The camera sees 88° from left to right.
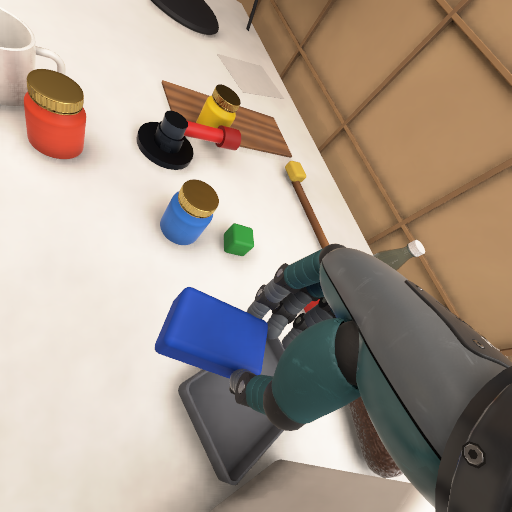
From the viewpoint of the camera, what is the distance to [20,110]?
0.409 m

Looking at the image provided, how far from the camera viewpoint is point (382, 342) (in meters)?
0.079

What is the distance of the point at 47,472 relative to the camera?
260mm

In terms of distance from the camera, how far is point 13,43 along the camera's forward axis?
39.5 centimetres

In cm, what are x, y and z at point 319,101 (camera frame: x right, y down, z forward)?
(24.0, -58.5, 100.2)

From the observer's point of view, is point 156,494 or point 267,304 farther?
point 156,494

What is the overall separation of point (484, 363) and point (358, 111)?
0.988m

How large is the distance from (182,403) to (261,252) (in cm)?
30.9

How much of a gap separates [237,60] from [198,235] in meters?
0.778

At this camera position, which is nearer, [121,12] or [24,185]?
[24,185]

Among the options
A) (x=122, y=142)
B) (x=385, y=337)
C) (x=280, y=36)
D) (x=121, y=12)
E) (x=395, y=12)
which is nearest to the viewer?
(x=385, y=337)

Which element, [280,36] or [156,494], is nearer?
[156,494]

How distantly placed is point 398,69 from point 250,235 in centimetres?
71.3

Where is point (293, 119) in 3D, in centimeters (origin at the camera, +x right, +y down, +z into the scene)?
(13.3, -48.5, 94.0)

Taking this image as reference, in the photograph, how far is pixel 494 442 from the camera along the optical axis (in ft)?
0.158

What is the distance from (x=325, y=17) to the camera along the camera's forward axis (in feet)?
3.129

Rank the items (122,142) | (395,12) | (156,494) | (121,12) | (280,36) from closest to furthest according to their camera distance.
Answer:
(156,494), (122,142), (121,12), (395,12), (280,36)

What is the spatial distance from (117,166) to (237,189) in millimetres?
246

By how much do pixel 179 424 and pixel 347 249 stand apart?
1.096ft

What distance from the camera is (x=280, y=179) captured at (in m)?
0.721

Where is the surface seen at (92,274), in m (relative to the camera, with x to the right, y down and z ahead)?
(-0.223, 0.025, 0.361)

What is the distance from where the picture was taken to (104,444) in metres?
0.291

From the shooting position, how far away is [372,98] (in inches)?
32.93
